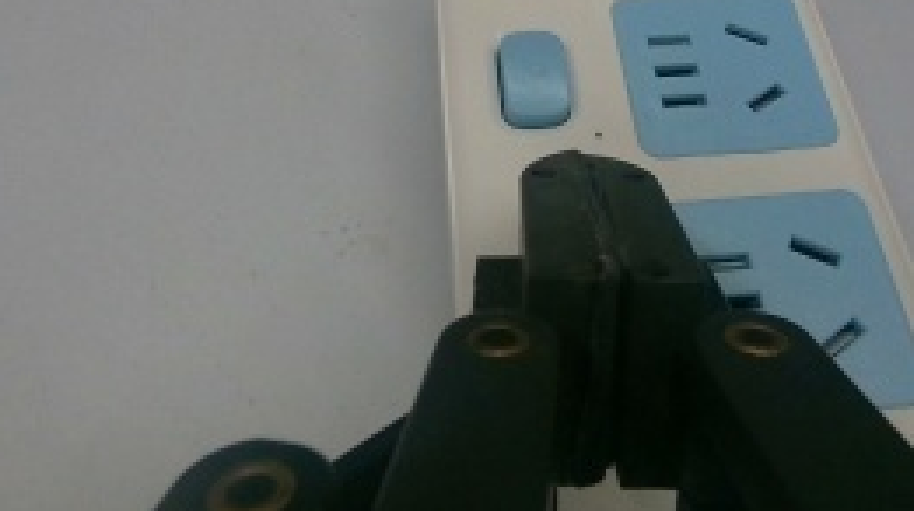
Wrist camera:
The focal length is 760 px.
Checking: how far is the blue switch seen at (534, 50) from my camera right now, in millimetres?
about 130 mm
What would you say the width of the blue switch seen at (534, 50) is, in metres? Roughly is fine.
about 0.01 m
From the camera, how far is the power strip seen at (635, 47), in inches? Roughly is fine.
about 5 in
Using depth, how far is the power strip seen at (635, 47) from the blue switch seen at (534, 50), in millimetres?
about 18 mm
